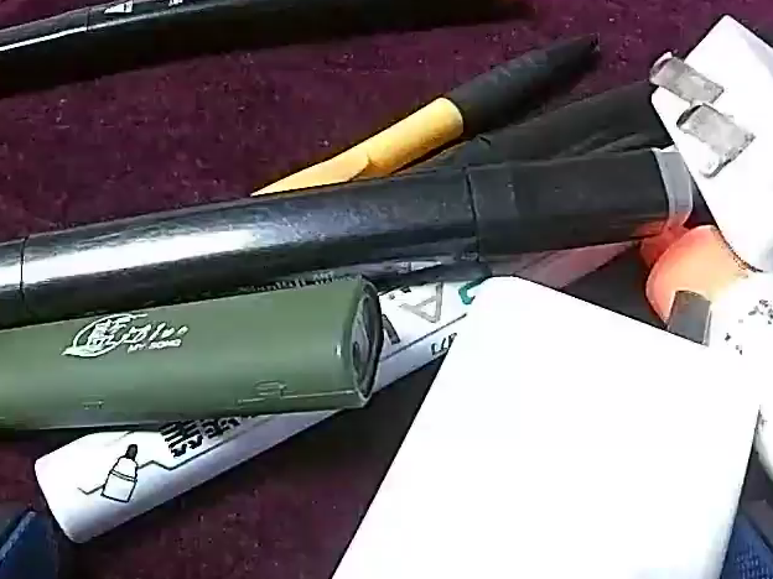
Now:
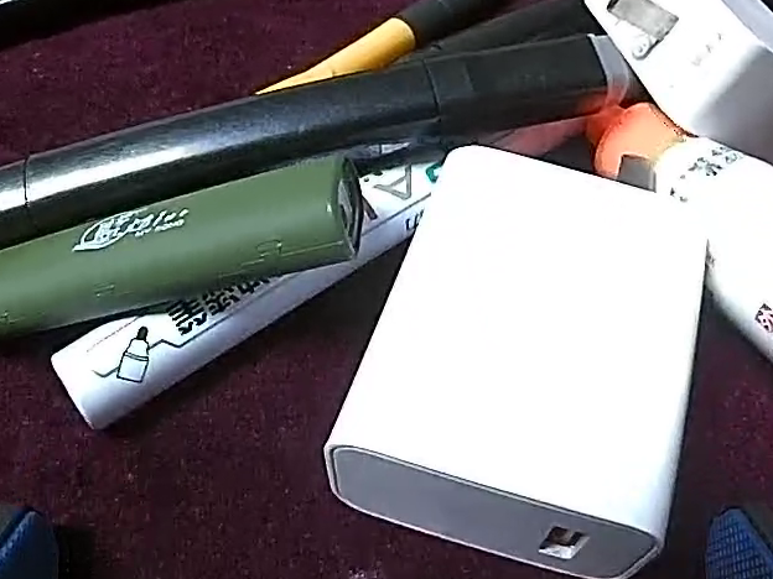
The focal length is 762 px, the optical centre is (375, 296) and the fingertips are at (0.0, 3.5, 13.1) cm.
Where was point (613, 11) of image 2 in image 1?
[683, 126]
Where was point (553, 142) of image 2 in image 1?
[603, 263]
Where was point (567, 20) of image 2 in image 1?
[631, 119]
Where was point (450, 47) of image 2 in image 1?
[499, 147]
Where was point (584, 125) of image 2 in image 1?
[638, 247]
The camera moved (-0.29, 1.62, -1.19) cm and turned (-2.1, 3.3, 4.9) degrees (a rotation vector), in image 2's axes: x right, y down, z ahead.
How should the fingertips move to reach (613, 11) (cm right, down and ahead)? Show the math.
In image 1: (683, 126)
Lens distortion: too large to triangulate
Estimated depth ≈ 13.9 cm
Right of the camera ≈ 4.7 cm
Down from the camera ≈ -5.7 cm
Offset = (right, down, depth) - fingertips = (4.7, -5.7, 13.9) - (0.0, 3.5, 13.1) = (4.7, -9.2, 0.8) cm
Would closing now pinch that exact spot? no
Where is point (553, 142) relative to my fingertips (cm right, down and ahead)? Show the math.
In image 1: (603, 263)
Lens distortion: small
With the camera's turn undone = (603, 263) rotated by (2.1, -3.3, -4.9) degrees = (552, 218)
Shift in y = 218 - 142 = 76 px
Pixels from centre = 218 - 296 = -78 px
Depth = (focal length * move down - pixels from centre * move ahead) / shift = (762 * 1.62 - (-78) * (-1.19)) / 76 = (1234.44 - 92.82) / 76 = 1141.62 / 76 = 15.0 cm
Right of the camera = (x - centre x) * depth / focal length = (553 - 375) * 15.0 / 762 = 3.5 cm
Down from the camera = (y - centre y) * depth / focal length = (142 - 296) * 15.0 / 762 = -3.0 cm
Offset = (right, down, depth) - fingertips = (3.5, -3.0, 15.0) - (0.0, 3.5, 13.1) = (3.5, -6.5, 1.9) cm
Would closing now pinch that exact spot? no
